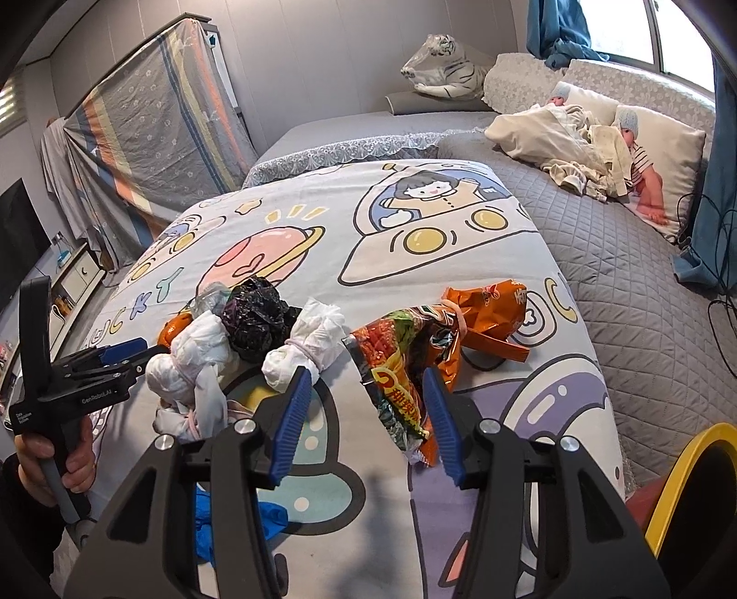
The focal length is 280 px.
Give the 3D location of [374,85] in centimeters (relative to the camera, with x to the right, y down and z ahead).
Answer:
(4.6, -161.2, 168.7)

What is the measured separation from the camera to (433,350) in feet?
0.52

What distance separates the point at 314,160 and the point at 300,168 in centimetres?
8.2

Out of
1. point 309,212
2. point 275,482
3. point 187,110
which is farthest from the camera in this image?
point 187,110

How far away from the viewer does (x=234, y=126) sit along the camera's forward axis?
1.47 m

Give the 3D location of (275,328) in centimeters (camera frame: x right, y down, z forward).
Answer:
(-6.7, 2.1, 19.6)

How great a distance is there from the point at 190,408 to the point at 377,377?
0.15m

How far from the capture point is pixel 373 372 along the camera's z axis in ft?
0.43

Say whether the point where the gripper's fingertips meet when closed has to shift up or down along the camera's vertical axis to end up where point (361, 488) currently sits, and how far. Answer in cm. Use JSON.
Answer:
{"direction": "down", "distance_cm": 7.5}

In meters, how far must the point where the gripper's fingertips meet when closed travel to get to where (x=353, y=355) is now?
0.02

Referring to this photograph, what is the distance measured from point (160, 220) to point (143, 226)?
0.718ft

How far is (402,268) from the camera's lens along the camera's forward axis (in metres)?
0.27

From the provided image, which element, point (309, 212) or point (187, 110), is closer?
point (309, 212)

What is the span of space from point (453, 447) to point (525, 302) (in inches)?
4.97

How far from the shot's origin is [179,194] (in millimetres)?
1614

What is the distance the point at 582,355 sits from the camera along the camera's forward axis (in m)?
0.18

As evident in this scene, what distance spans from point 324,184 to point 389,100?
5.405 ft

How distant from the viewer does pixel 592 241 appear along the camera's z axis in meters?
0.44

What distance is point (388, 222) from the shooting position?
33.5cm

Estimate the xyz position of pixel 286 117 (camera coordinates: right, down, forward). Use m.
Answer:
(-0.638, -1.428, 1.820)

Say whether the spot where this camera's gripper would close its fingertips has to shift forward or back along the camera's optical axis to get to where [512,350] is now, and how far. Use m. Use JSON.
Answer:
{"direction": "forward", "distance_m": 0.039}

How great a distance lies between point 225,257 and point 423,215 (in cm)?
27.5

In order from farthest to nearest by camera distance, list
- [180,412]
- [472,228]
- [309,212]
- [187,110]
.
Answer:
[187,110], [309,212], [472,228], [180,412]

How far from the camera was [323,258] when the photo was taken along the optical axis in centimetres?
31.2

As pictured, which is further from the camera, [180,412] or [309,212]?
[309,212]

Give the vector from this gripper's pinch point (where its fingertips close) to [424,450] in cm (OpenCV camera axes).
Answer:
(3.0, 4.9, 1.2)

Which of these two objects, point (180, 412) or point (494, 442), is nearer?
point (494, 442)
